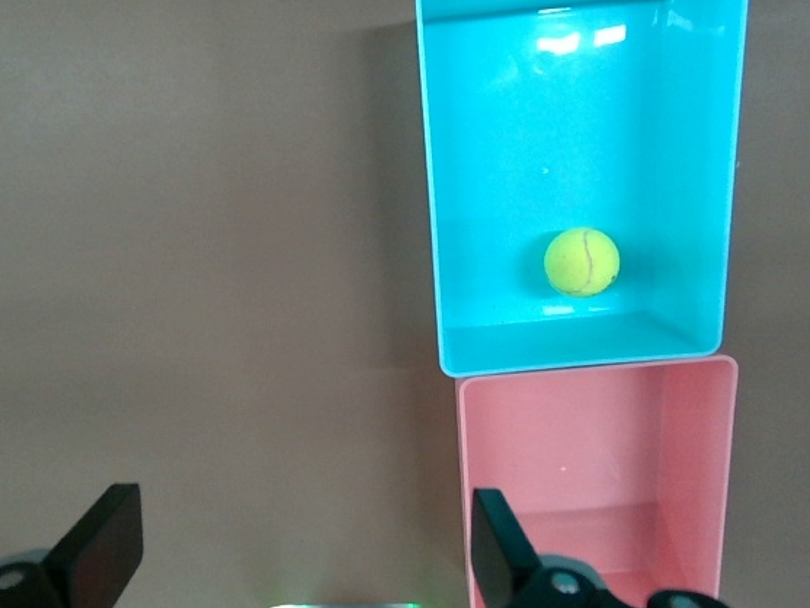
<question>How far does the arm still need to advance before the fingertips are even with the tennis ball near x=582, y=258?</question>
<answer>0.341 metres.</answer>
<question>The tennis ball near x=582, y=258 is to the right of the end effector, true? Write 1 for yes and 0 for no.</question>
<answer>1</answer>
